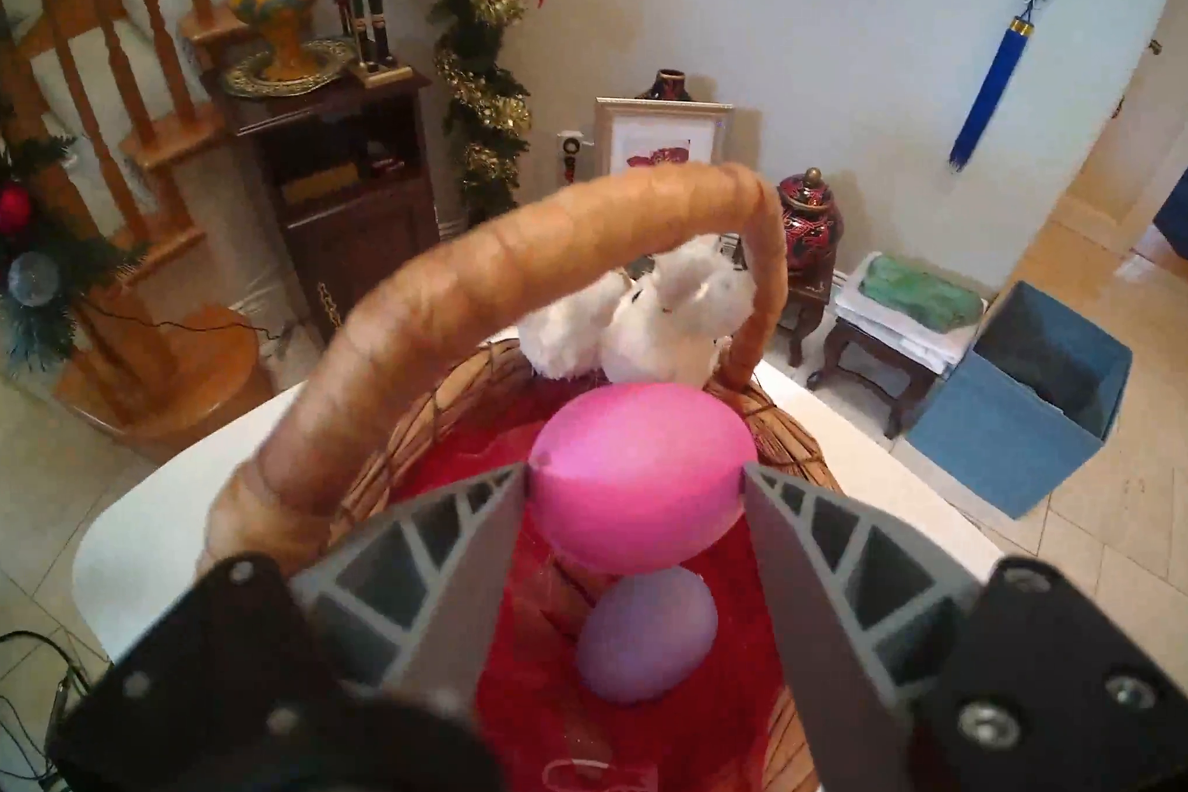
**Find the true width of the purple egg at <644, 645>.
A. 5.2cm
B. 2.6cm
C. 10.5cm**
A.

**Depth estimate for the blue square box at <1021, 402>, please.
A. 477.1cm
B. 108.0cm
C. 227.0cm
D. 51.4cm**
B.

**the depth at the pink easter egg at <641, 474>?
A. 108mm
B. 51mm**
A.

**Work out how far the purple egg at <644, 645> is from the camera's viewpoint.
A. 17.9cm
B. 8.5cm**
A.

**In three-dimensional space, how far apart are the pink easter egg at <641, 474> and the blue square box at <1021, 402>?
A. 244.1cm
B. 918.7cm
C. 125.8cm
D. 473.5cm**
C.

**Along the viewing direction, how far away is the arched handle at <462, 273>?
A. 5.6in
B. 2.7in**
B.

